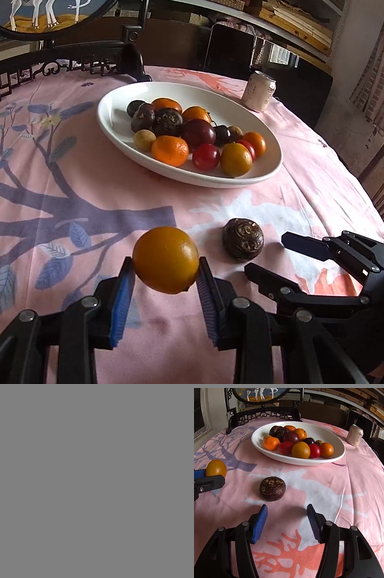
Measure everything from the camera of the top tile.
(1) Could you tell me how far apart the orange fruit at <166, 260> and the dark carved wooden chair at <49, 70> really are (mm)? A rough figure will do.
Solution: The estimated distance from the dark carved wooden chair at <49, 70> to the orange fruit at <166, 260> is 428 millimeters.
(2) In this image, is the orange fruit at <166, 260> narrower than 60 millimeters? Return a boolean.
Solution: true
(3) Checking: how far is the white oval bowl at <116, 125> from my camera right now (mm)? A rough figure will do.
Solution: The photo places the white oval bowl at <116, 125> at a depth of 256 millimeters.
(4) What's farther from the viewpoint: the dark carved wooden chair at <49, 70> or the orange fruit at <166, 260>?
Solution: Between the dark carved wooden chair at <49, 70> and the orange fruit at <166, 260>, the one lying at greater depth is the dark carved wooden chair.
